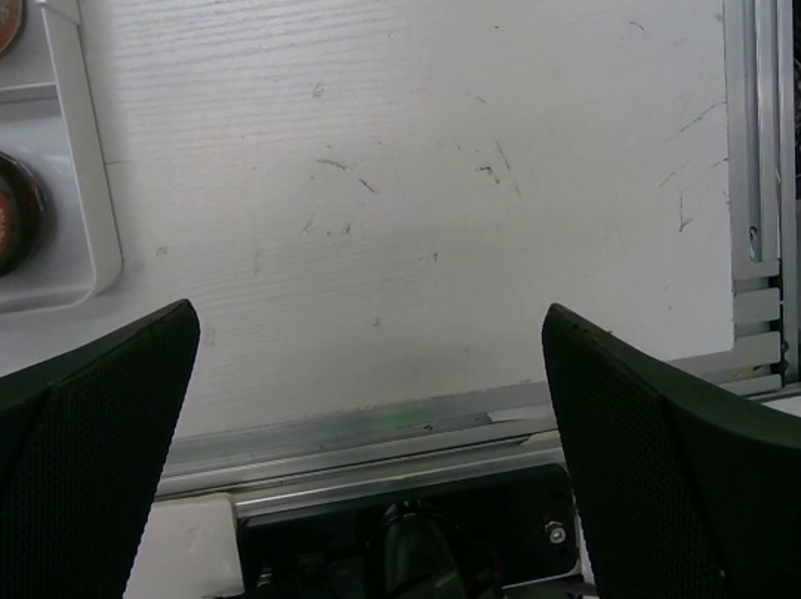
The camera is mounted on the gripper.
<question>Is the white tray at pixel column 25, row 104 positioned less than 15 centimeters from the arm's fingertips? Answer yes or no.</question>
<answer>no</answer>
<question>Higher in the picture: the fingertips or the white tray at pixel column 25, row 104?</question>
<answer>the white tray at pixel column 25, row 104</answer>
